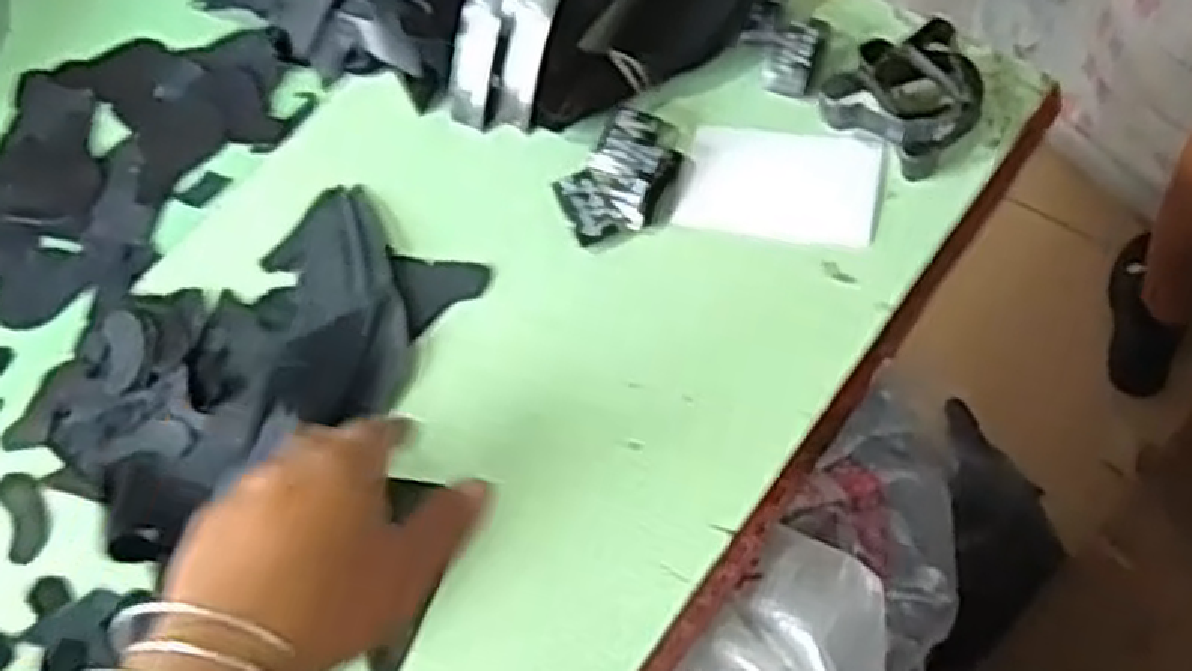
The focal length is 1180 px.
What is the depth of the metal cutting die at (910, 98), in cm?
94.8
